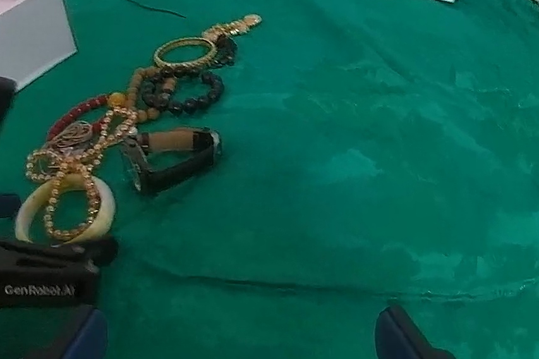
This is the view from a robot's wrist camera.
lens-to-wristwatch distance (cm): 29.0
true length of the wristwatch (cm): 6.9
camera range to the green cloth @ (457, 160) (cm): 27.6
